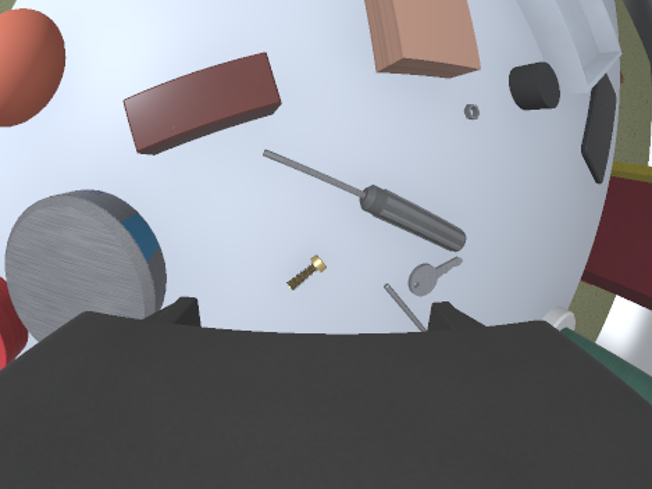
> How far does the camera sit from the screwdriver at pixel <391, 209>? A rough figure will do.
15 centimeters
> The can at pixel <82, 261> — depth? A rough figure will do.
9 centimeters
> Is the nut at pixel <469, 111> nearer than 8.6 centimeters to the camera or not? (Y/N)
N
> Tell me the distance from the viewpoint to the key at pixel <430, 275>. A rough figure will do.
19 centimeters
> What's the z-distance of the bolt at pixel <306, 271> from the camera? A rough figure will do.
16 centimeters
